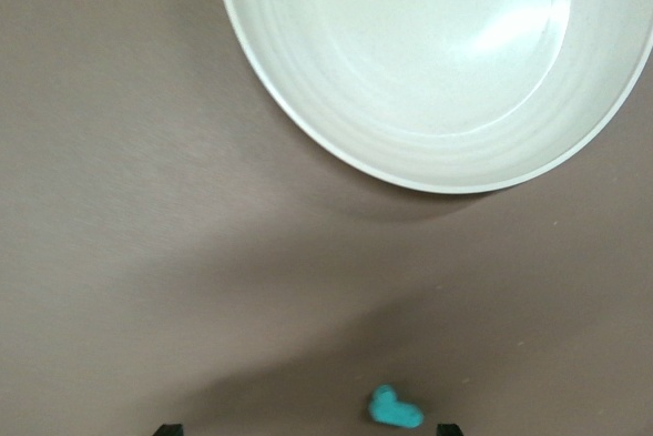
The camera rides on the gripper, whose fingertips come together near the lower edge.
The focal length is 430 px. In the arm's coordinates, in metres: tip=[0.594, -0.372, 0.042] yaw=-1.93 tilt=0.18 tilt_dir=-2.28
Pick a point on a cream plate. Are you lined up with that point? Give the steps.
Cream plate: pixel (446, 90)
Spot straight below the gripper: (300, 381)
Offset right in the image ~ 0.074 m
Offset up in the image ~ 0.140 m
Image right, in the arm's axes = (cos(yaw), sin(yaw)) = (cos(-1.93), sin(-1.93)) = (-0.352, -0.936)
Image up, in the arm's axes = (-sin(yaw), cos(yaw)) = (0.936, -0.352)
Move = offset right * image right + offset up * image up = 0.074 * (-0.352, -0.936) + 0.140 * (0.936, -0.352) = (0.105, -0.119) m
New position = tip + move = (0.594, -0.372) + (0.105, -0.119) = (0.699, -0.491) m
Distance to move = sqrt(0.105**2 + (-0.119)**2) = 0.159 m
Lined up (within 0.02 m)? 0.159 >= 0.02, so no
